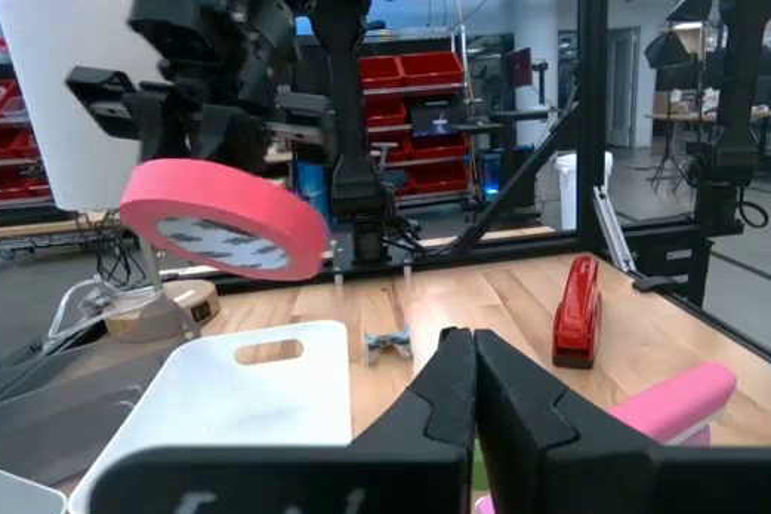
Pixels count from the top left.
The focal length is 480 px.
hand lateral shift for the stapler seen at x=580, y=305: Right 14.0 centimetres
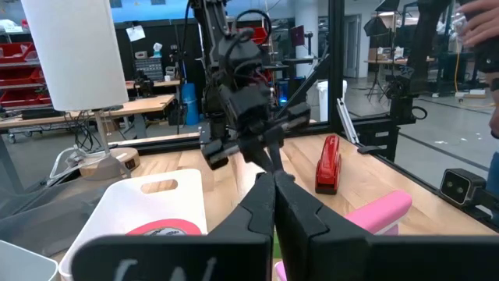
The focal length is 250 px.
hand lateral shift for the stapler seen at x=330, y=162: Right 13.9 centimetres
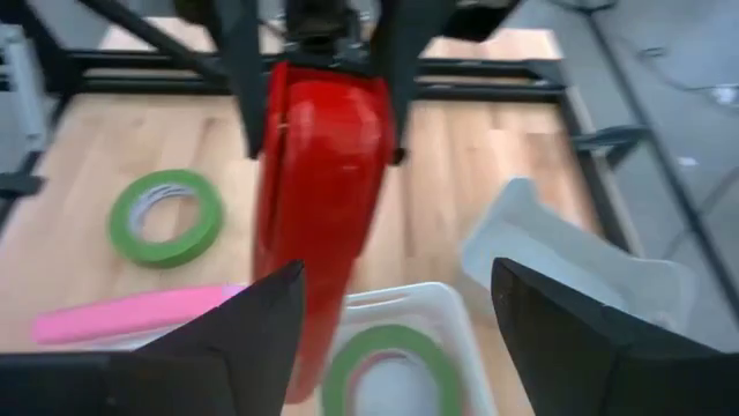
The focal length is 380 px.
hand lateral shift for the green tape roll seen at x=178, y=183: Left 24.0 centimetres
